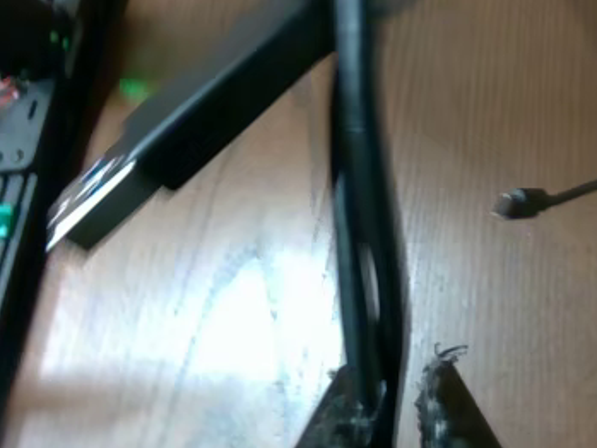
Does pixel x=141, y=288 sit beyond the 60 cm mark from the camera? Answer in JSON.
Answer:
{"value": false}
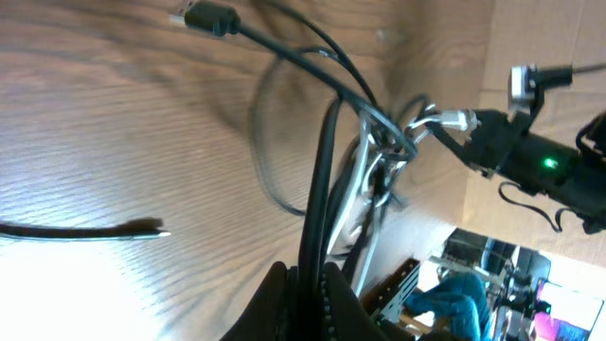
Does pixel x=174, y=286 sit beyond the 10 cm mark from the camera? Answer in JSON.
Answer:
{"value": true}
